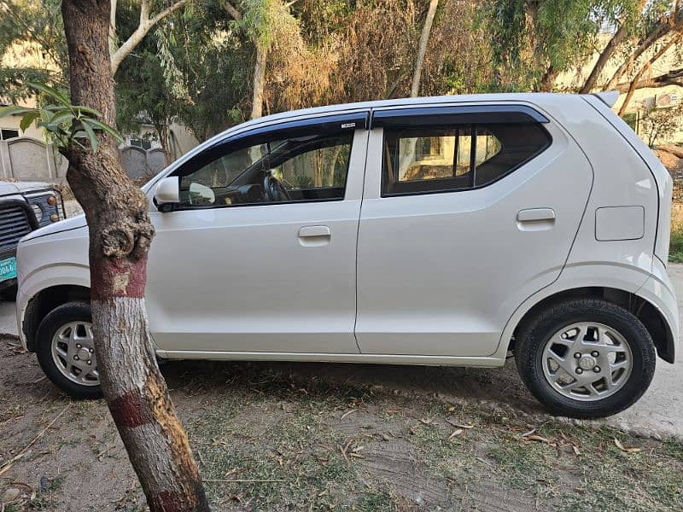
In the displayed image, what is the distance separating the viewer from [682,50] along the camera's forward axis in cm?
967

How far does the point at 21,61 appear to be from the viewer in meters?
14.4

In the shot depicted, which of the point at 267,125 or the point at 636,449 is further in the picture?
the point at 267,125

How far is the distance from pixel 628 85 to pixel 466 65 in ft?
13.2

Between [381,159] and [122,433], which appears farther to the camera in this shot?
[381,159]

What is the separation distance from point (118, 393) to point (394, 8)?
9521 millimetres

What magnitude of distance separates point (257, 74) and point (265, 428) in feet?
26.1

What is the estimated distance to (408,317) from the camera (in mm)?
3100

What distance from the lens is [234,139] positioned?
335 cm

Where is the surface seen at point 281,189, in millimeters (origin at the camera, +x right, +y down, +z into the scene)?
(-398, -443, 3420)

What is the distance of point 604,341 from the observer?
9.59 feet

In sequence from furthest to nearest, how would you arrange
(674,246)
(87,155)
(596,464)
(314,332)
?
(674,246) → (314,332) → (596,464) → (87,155)

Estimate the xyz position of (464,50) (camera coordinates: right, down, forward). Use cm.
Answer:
(233, -391, 986)

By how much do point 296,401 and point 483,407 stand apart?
1.22 metres

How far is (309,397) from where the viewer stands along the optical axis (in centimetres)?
352

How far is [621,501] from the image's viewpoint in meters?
2.39

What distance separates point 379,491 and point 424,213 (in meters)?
1.49

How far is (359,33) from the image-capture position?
32.0ft

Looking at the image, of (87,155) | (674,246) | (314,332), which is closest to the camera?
(87,155)

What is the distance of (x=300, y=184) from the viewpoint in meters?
3.45

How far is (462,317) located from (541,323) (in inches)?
17.4

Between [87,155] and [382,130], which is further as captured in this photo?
[382,130]

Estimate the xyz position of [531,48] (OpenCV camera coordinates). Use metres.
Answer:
(3.08, -3.37, 8.40)
